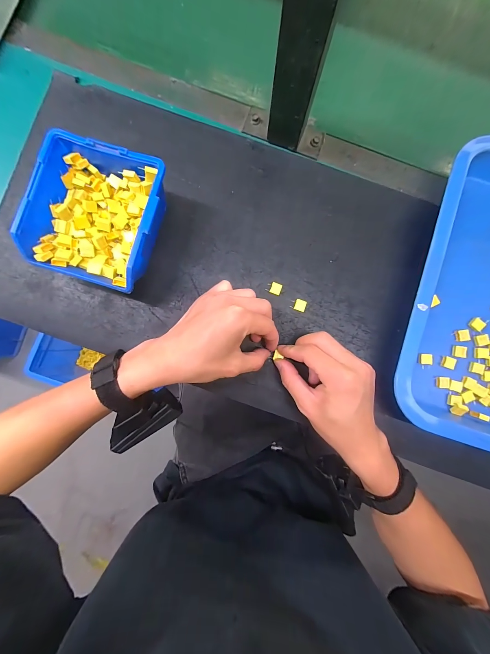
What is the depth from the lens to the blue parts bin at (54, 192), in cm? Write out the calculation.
Opposite edges: (26, 188), (158, 230)
True span across the line of sight ≈ 15.2 cm
Span in pixels = √((158 - 26)² + (230 - 188)²) = 139 px
Focal length ≈ 250 px
Depth = focal length × true span / span in pixels = 250 × 15.2 / 139 = 27.3 cm
